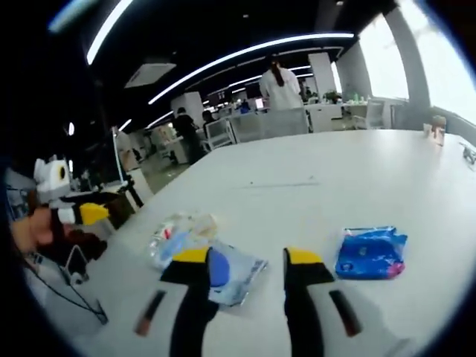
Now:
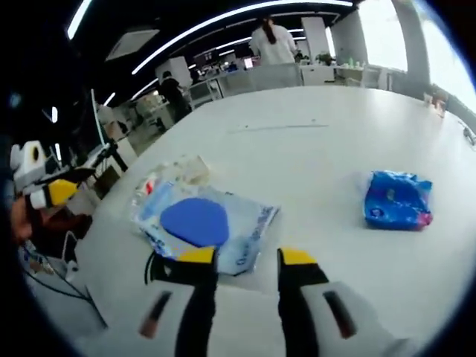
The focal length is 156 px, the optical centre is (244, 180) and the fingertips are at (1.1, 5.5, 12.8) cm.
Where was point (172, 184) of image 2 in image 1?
[186, 234]
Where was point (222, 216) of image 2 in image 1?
[224, 264]
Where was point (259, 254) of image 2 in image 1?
[247, 293]
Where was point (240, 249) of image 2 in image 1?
[236, 289]
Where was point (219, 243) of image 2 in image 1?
[221, 283]
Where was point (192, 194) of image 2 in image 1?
[202, 245]
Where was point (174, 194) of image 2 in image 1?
[187, 243]
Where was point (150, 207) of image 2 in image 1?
[168, 250]
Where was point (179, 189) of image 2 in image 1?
[192, 239]
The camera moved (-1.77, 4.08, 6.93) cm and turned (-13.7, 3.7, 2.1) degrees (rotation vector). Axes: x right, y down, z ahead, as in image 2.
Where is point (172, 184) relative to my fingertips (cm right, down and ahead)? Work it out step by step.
Match in image 1: (186, 234)
Lens distortion: too large to triangulate
Estimated depth ≈ 25.9 cm
Right of the camera ≈ -12.8 cm
Down from the camera ≈ 0.8 cm
From the fingertips = (right, down, depth) − fingertips = (-12.8, 0.8, 25.9) − (1.1, 5.5, 12.8) = (-13.9, -4.7, 13.1) cm
Between the fingers? no
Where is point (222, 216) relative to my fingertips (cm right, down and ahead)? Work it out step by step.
Match in image 1: (224, 264)
Lens distortion: too large to triangulate
Estimated depth ≈ 20.1 cm
Right of the camera ≈ -3.0 cm
Down from the camera ≈ 4.8 cm
From the fingertips = (right, down, depth) − fingertips = (-3.0, 4.8, 20.1) − (1.1, 5.5, 12.8) = (-4.1, -0.7, 7.3) cm
Between the fingers? no
